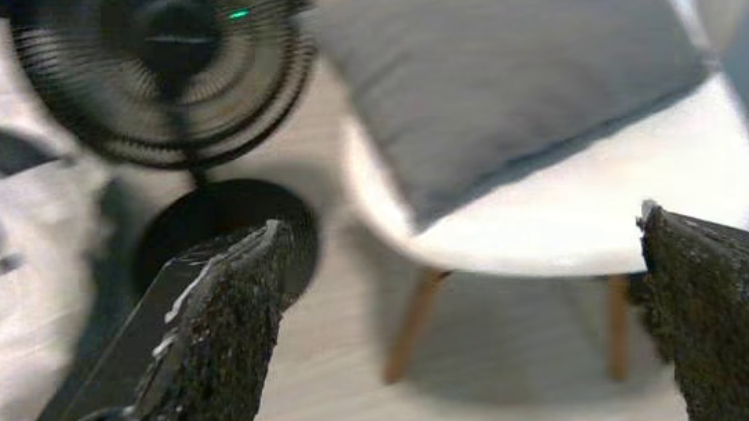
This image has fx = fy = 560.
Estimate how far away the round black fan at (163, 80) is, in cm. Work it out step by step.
Physical size ≈ 30.5 cm
Edges: (35, 91), (309, 68)
Size in pixels = √((309 - 35)² + (91 - 68)²) = 275 px
Depth = focal length × physical size / size in pixels = 560 × 30.5 / 275 = 62.1 cm
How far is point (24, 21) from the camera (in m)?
0.566
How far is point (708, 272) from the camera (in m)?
0.081
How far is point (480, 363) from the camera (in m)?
0.888
